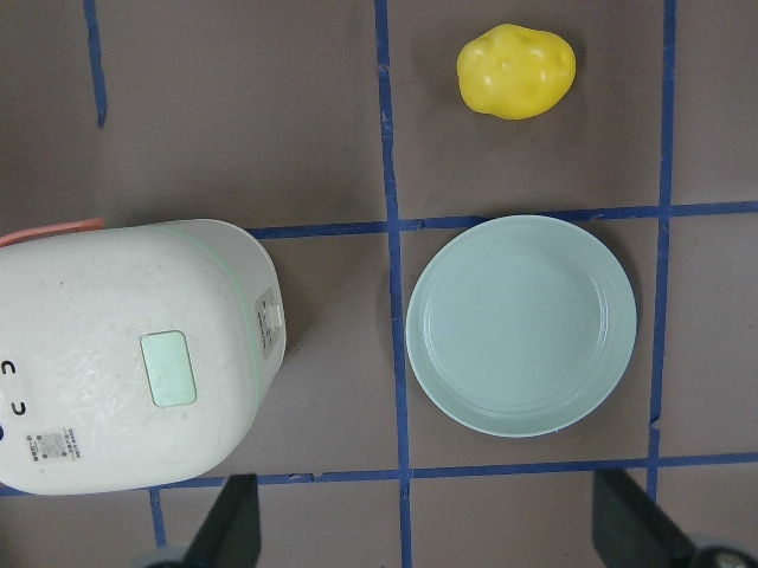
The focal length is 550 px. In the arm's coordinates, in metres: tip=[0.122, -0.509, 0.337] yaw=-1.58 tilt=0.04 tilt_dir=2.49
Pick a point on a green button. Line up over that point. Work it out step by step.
Green button: pixel (164, 349)
Going straight down, the gripper lands at: (405, 299)
Gap right in the image ~ -0.143 m
Gap up in the image ~ 0.003 m
Image right, in the arm's axes = (cos(yaw), sin(yaw)) = (cos(-1.58), sin(-1.58)) = (-0.009, -1.000)
Image up, in the arm's axes = (-sin(yaw), cos(yaw)) = (1.000, -0.009)
Move = gap right * image right + gap up * image up = -0.143 * (-0.009, -1.000) + 0.003 * (1.000, -0.009) = (0.004, 0.143) m
Goal = tip + move = (0.122, -0.509) + (0.004, 0.143) = (0.126, -0.366) m
Distance to move = sqrt(0.004**2 + 0.143**2) = 0.143 m
Lined up before moving (within 0.02 m)? 0.143 >= 0.02, so no
